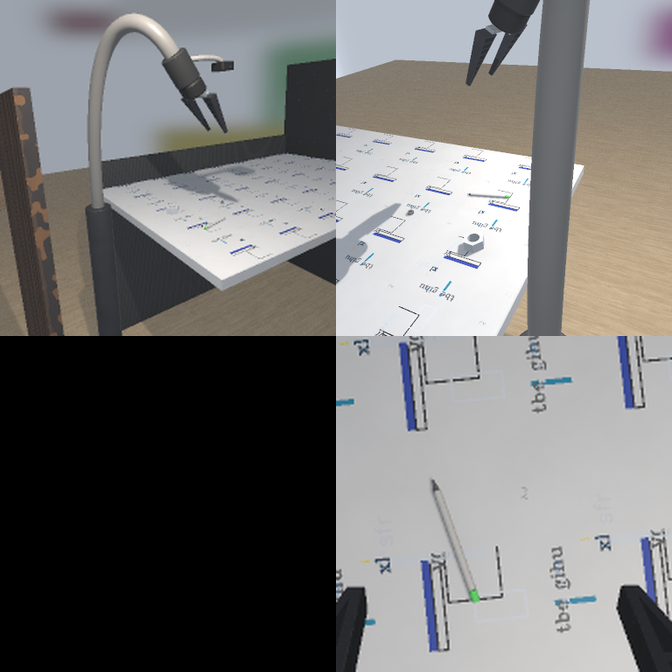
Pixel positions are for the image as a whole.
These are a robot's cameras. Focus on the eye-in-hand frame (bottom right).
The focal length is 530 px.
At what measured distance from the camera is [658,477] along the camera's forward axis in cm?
46.2

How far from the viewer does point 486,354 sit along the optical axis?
0.449 meters

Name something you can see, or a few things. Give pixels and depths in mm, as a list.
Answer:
- pen [455,543]: 438 mm

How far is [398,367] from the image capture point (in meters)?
0.441

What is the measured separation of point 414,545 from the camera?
0.441 m
